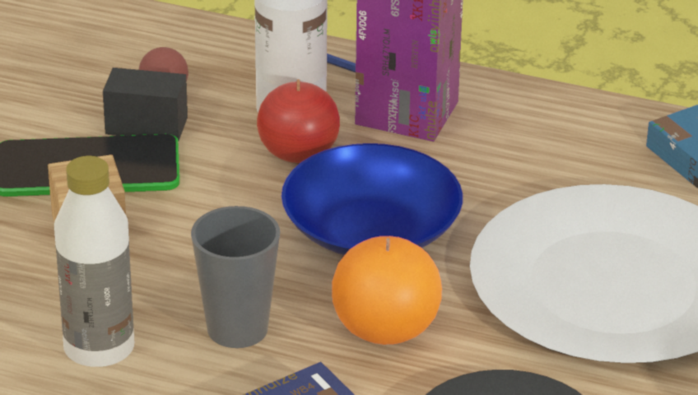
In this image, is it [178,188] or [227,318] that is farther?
[178,188]

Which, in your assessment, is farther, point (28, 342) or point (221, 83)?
point (221, 83)

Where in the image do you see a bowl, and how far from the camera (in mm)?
[371, 196], 1939 mm

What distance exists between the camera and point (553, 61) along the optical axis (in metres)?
3.351

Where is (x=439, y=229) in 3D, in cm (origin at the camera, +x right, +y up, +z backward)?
(7.1, -2.5, -188.4)

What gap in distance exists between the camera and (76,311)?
1.742m

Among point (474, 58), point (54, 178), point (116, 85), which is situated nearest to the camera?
point (54, 178)

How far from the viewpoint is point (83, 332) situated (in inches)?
68.98

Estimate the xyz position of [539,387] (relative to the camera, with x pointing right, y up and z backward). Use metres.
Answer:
(0.138, -0.137, -1.731)

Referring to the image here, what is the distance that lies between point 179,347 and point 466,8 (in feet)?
5.717

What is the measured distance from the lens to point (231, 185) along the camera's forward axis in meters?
1.956

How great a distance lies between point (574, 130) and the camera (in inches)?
79.73

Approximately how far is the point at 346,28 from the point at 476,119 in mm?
1394

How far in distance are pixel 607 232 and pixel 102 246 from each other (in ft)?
1.410

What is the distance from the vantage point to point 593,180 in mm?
1967

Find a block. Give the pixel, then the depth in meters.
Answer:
(145, 103), 1.987 meters

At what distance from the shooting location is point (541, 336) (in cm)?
178.2

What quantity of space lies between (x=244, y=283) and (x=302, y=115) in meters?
0.239

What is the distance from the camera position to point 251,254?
1.795 m
